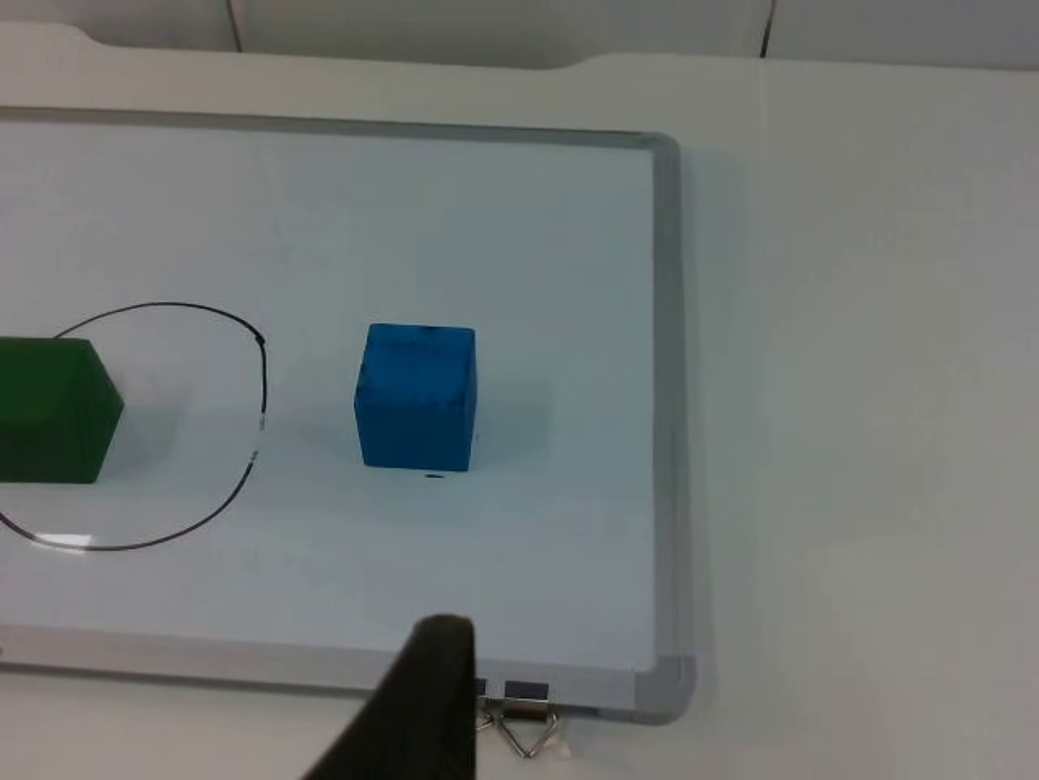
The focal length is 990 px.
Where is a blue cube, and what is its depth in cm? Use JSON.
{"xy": [418, 398], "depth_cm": 43.1}
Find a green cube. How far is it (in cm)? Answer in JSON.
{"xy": [57, 411], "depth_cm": 43.3}
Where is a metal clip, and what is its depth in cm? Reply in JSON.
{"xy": [523, 715], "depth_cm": 39.4}
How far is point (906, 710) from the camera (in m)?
0.394
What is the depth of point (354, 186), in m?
0.603
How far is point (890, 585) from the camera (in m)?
0.430
